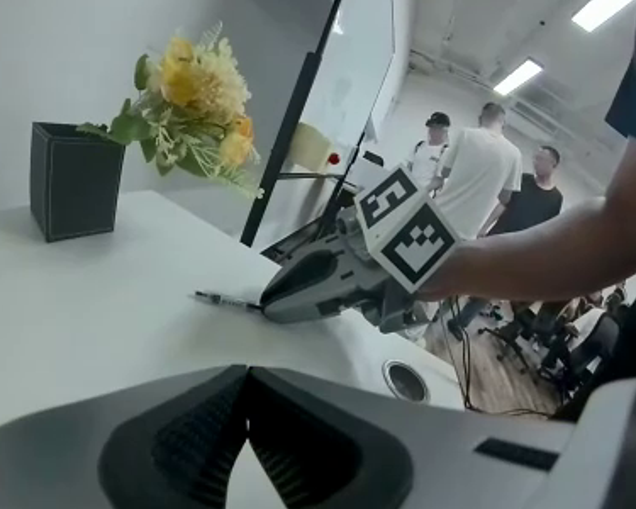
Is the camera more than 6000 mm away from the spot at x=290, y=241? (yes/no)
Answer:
no
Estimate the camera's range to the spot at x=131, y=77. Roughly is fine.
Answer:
387 mm
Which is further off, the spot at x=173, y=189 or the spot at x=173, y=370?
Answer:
the spot at x=173, y=189
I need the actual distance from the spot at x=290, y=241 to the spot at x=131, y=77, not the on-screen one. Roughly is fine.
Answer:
2167 mm
